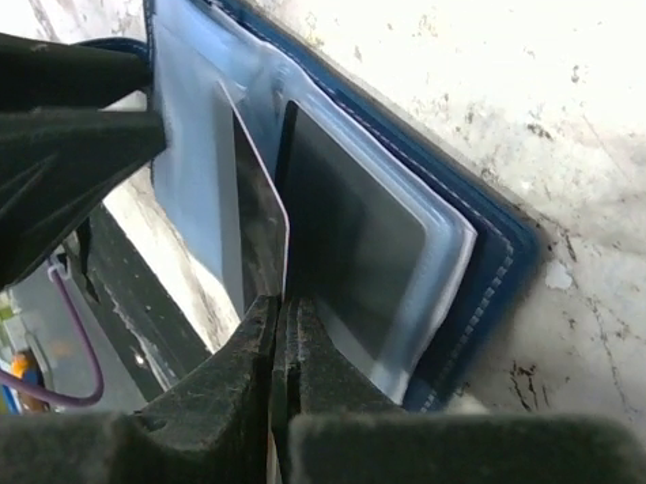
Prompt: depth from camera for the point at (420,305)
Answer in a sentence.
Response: The depth of the point at (420,305) is 13.3 cm.

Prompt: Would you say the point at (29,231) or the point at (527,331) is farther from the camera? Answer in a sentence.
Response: Between the point at (29,231) and the point at (527,331), the object deeper in the scene is the point at (29,231).

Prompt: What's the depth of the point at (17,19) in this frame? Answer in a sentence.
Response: The distance between the lens and the point at (17,19) is 36.9 cm.

